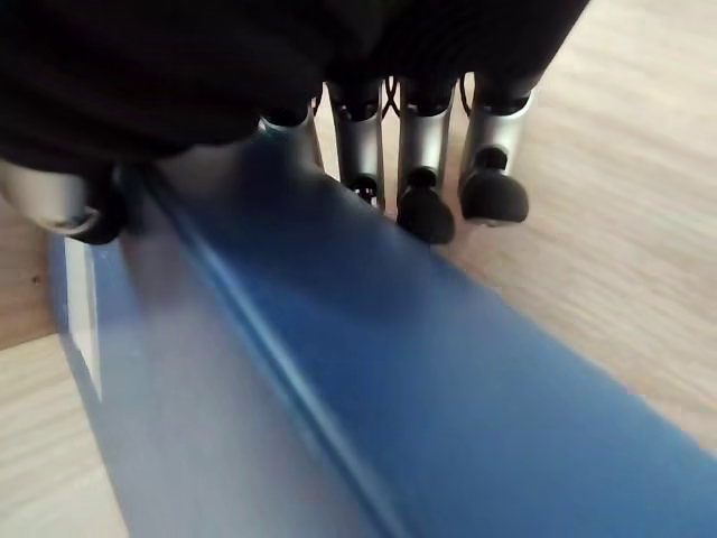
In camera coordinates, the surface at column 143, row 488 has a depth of 15.6cm.
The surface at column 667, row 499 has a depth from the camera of 4.5cm.
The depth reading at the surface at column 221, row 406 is 6.5cm.
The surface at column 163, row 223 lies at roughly 7.3cm from the camera.
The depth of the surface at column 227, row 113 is 6.2cm.
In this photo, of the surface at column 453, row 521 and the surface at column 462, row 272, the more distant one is the surface at column 462, row 272.
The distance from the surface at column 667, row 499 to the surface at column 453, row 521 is 2.7cm.
